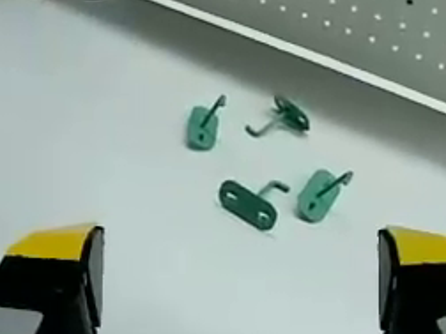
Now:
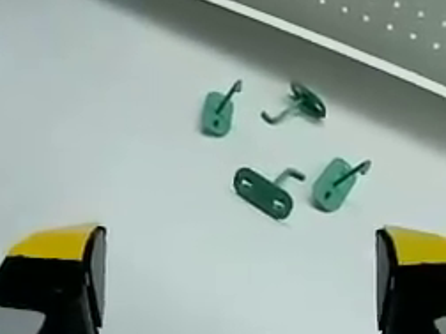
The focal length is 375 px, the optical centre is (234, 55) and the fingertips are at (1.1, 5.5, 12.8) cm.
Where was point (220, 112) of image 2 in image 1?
[205, 126]
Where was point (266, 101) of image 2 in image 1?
[250, 115]
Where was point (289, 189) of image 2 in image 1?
[273, 201]
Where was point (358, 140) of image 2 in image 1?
[341, 151]
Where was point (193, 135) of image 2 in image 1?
[178, 148]
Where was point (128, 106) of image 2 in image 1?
[115, 122]
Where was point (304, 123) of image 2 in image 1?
[287, 135]
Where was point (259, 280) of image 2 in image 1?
[245, 290]
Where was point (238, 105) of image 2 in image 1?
[222, 119]
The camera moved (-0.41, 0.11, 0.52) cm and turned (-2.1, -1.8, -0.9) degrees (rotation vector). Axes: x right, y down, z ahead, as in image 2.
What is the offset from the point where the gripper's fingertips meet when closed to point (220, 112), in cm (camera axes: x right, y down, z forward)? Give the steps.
Match in image 1: (205, 126)
Lens distortion: small
With the camera's turn undone = (205, 126) rotated by (2.1, 1.8, 0.9) degrees = (216, 111)
Shift in x = 216 − 220 = -4 px, too small to triangulate
Estimated depth ≈ 30.1 cm
Right of the camera = (x − centre x) × depth ÷ focal length = (220 − 234) × 30.1 ÷ 375 = -1.1 cm
Down from the camera = (y − centre y) × depth ÷ focal length = (112 − 55) × 30.1 ÷ 375 = 4.6 cm
Offset = (right, down, depth) − fingertips = (-1.1, 4.6, 30.1) − (1.1, 5.5, 12.8) = (-2.2, -0.9, 17.3) cm
Would the fingertips close on that exact spot? no
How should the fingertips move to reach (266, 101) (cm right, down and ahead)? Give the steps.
Match in image 1: (250, 115)
Lens distortion: small
With the camera's turn undone = (250, 115) rotated by (2.1, 1.8, 0.9) degrees = (261, 101)
Shift in x = 261 − 266 = -5 px, too small to triangulate
Estimated depth ≈ 32.6 cm
Right of the camera = (x − centre x) × depth ÷ focal length = (266 − 234) × 32.6 ÷ 375 = 2.8 cm
Down from the camera = (y − centre y) × depth ÷ focal length = (101 − 55) × 32.6 ÷ 375 = 4.0 cm
Offset = (right, down, depth) − fingertips = (2.8, 4.0, 32.6) − (1.1, 5.5, 12.8) = (1.7, -1.5, 19.8) cm
Would the fingertips close on that exact spot? no
